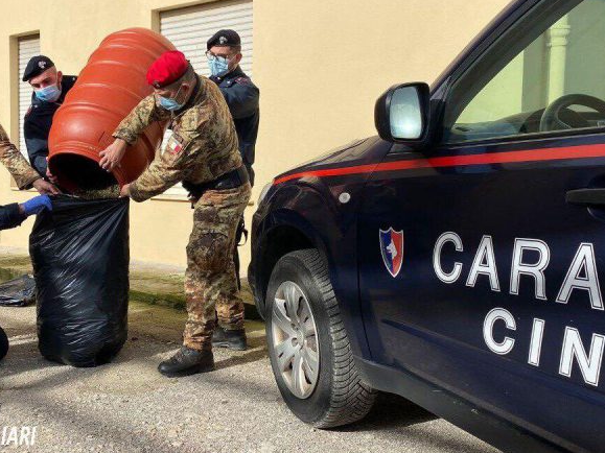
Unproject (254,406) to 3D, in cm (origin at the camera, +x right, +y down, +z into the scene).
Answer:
(-24, 89, 357)

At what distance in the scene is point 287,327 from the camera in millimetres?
3392

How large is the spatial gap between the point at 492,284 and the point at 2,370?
3.14 m

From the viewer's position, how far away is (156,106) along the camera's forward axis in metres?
3.84

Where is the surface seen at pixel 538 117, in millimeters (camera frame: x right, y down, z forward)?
(701, -325, 2185)

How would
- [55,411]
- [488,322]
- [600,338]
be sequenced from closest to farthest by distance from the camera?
[600,338] < [488,322] < [55,411]

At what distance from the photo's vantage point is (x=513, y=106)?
235 cm

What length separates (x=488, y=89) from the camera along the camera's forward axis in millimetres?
2386

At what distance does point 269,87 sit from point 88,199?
3.12 meters

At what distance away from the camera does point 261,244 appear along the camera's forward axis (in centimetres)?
367

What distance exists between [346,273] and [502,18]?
1126 mm

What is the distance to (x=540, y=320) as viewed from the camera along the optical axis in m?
1.94

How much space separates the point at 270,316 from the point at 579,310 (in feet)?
6.33

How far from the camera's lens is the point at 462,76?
2460 mm

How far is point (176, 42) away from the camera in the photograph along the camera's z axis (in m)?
7.59

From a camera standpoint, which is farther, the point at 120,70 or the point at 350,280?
the point at 120,70

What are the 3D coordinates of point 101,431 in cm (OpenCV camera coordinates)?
(-90, 92, 320)

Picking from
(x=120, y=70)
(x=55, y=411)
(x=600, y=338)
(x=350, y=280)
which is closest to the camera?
(x=600, y=338)

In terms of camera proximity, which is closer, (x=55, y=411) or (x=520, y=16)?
(x=520, y=16)

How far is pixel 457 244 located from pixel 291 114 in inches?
178

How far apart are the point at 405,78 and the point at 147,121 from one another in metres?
2.65

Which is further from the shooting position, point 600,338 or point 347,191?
point 347,191

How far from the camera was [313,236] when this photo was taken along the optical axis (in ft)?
10.2
